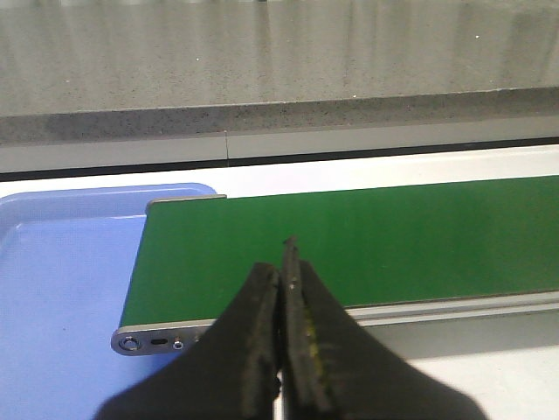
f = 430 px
What's the front-to-back distance from the point at (x=247, y=324) to the point at (x=224, y=221), relative to the camera, in inches?
12.7 inches
Is it the point at (x=527, y=224) or the point at (x=431, y=66) that's closer to the camera?
the point at (x=527, y=224)
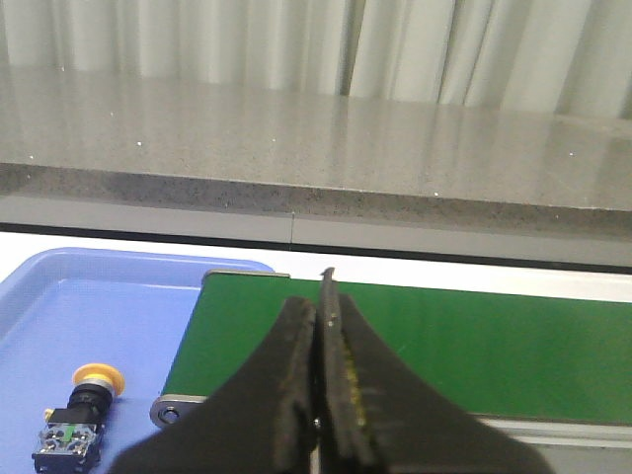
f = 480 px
What's the front-to-back distance from the point at (x=152, y=295) to the point at (x=146, y=65), relative to the camera, in inches?
22.6 inches
Is it the point at (x=172, y=226) or the point at (x=316, y=83) that's closer to the camera?
the point at (x=172, y=226)
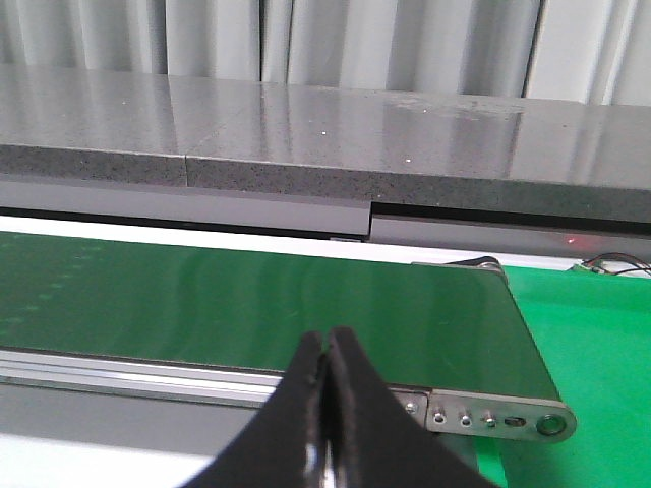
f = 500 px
Is it the point at (x=145, y=414) or the point at (x=257, y=184) that's closer to the camera?
the point at (x=145, y=414)
